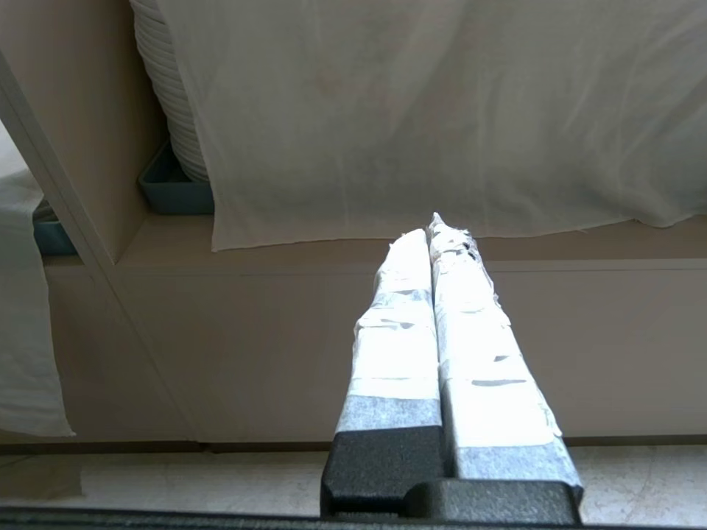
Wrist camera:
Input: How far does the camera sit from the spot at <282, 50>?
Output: The spot at <282, 50> sits about 427 mm away.
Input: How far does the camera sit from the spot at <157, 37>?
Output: The spot at <157, 37> sits about 452 mm away.
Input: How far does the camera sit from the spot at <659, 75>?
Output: The spot at <659, 75> sits about 421 mm away.
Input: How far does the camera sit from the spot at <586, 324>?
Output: The spot at <586, 324> sits about 505 mm away.
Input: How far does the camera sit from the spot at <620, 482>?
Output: The spot at <620, 482> sits about 645 mm away.
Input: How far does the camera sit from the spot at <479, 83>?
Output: The spot at <479, 83> sits about 431 mm away.
